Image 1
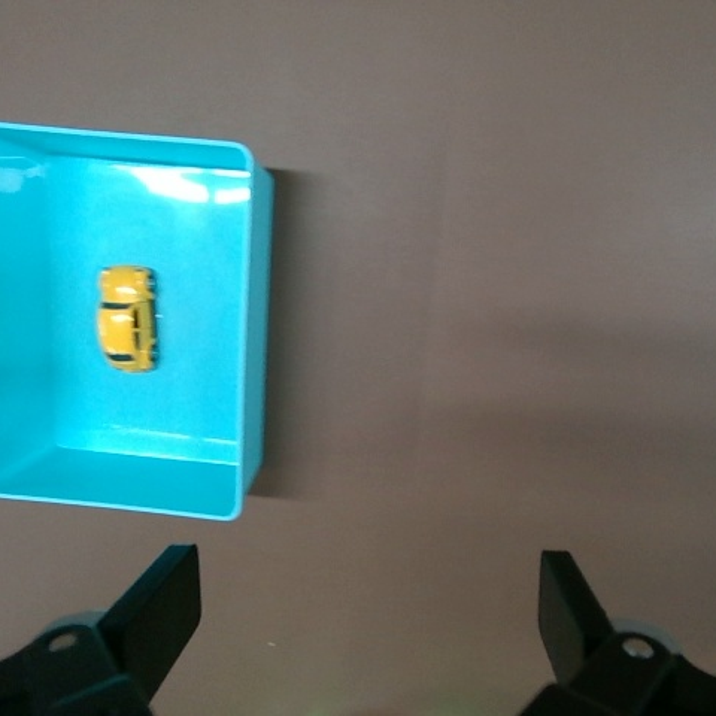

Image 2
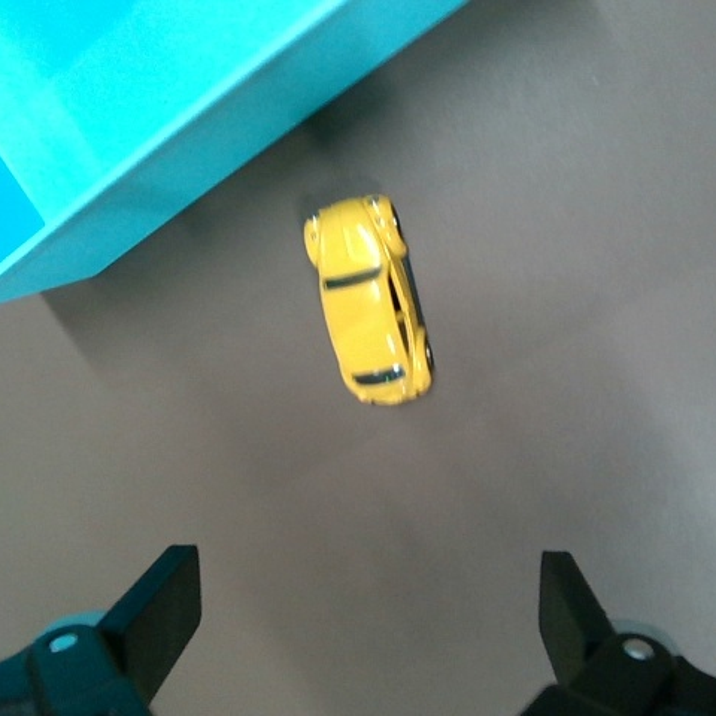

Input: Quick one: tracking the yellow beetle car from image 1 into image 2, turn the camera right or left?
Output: right
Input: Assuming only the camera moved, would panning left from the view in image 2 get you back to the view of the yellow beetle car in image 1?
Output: no
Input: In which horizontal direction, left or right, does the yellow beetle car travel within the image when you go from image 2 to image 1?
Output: left
